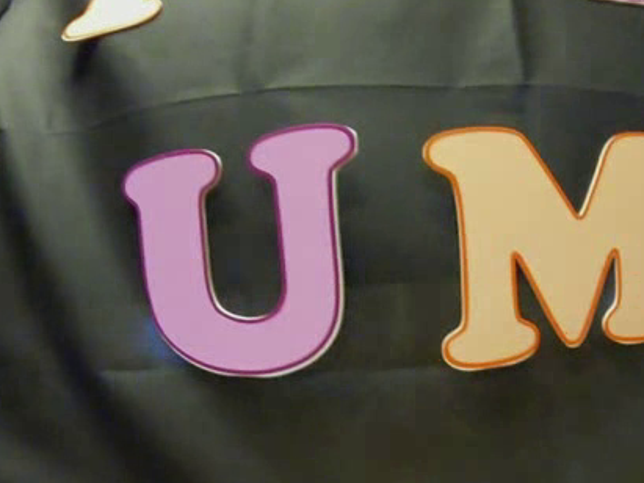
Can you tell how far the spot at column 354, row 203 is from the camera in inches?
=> Looks like 21.8 inches.
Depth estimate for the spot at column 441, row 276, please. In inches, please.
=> 20.7 inches or so.
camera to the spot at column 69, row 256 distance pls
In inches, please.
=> 24.6 inches or so.
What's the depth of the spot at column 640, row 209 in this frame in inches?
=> Approximately 19.7 inches.
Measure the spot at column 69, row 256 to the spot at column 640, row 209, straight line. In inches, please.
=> Around 28.4 inches.
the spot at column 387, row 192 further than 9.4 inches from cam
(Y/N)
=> Y.
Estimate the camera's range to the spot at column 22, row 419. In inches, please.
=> About 23.3 inches from the camera.
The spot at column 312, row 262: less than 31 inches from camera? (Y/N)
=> Y.
